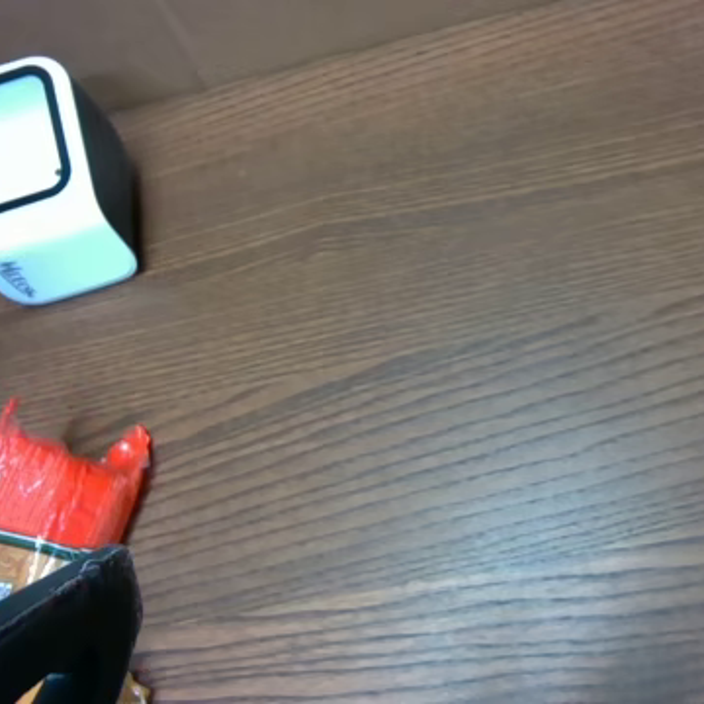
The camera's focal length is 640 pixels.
1. Where is the red-wrapped spaghetti packet left-right relative to the gripper fingers, and how far in cm? Number only. Positive means right.
-19.0
2. How far in front of the end effector tip, along its axis, is the red-wrapped spaghetti packet in cm? Number only.
17.3
